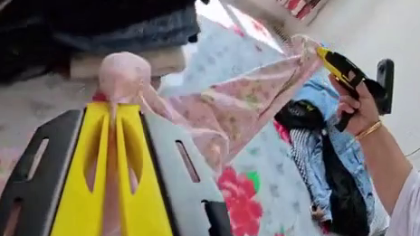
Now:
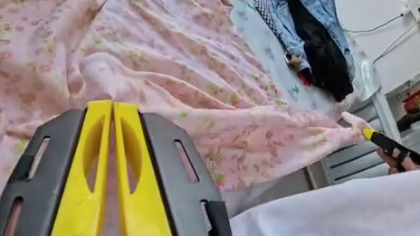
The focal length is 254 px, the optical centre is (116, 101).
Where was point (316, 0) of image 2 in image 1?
[349, 148]
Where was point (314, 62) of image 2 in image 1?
[336, 214]
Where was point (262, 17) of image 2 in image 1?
[296, 167]
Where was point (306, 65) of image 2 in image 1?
[328, 217]
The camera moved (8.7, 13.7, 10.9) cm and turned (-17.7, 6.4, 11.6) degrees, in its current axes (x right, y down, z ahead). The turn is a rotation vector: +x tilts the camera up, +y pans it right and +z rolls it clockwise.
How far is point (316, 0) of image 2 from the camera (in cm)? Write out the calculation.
Same point in image 1: (349, 148)
Lens distortion: too large to triangulate
Depth by eye ~ 73.0 cm
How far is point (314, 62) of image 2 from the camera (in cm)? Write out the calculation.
Same point in image 1: (336, 214)
Lens distortion: too large to triangulate
Depth by eye ~ 65.4 cm
